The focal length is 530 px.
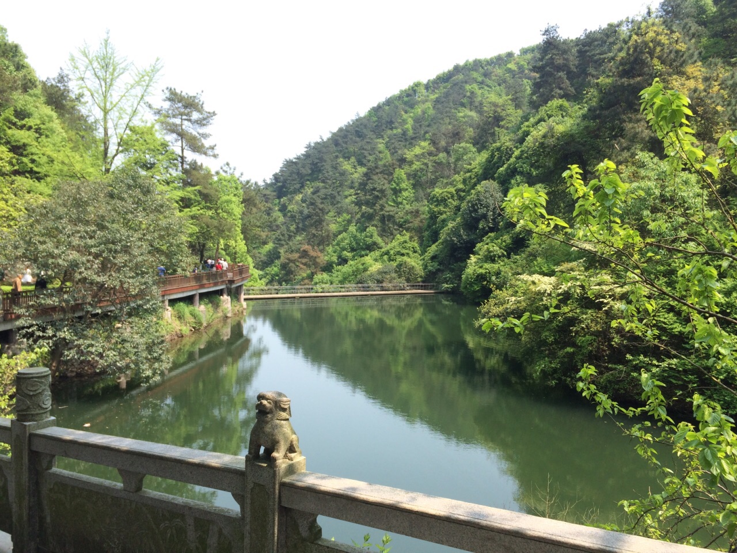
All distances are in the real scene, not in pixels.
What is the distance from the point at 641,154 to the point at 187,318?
1804 cm

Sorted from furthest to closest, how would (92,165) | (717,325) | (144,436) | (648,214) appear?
(92,165)
(144,436)
(648,214)
(717,325)

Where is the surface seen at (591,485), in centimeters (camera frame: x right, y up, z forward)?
(383, -360, 909)

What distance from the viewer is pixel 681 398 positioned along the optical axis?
10.3 m

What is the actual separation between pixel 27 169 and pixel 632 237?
22.8 metres

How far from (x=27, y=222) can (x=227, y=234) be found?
18.5 metres

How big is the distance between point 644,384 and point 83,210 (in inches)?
498

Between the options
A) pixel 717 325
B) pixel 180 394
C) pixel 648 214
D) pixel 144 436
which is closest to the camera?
pixel 717 325

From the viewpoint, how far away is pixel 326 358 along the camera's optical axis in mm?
19953

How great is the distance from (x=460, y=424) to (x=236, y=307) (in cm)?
2155

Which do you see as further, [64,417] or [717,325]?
[64,417]

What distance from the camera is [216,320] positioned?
26.8m

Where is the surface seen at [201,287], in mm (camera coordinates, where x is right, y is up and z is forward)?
(-7716, -493, 24422)

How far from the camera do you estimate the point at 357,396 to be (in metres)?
14.8

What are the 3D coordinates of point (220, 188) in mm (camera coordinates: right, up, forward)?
(-10698, 6402, 38219)

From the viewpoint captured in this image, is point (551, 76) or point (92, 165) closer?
point (92, 165)

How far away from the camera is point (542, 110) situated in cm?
4138

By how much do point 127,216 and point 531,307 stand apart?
436 inches

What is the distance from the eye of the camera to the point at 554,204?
26.7 meters

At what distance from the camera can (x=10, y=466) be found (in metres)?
3.54

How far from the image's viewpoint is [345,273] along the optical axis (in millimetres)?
50531

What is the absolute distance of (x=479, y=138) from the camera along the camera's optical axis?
6112cm

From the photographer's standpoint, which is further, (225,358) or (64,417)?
(225,358)
